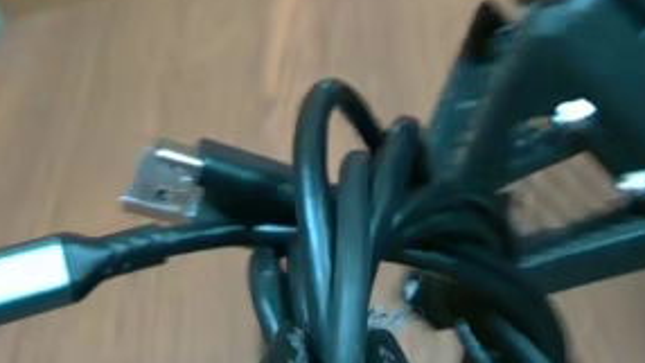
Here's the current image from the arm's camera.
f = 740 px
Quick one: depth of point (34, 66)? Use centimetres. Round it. 84
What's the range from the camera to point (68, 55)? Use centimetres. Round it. 84
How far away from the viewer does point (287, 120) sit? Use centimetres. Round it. 67
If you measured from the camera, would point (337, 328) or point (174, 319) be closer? point (337, 328)
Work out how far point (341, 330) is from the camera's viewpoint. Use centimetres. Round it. 8
